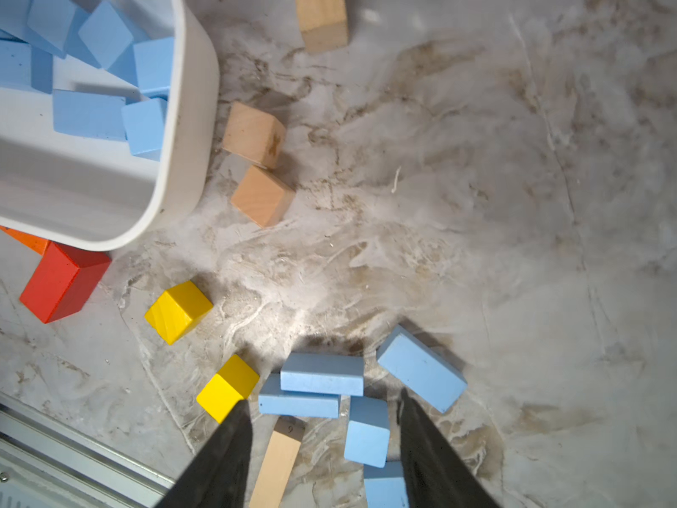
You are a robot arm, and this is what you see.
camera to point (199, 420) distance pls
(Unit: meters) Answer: 0.250
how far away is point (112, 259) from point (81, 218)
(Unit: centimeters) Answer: 5.2
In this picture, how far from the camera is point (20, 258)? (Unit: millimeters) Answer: 244
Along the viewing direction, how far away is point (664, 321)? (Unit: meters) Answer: 0.207
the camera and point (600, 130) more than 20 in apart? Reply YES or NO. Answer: NO.
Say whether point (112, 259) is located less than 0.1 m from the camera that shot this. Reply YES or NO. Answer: NO.
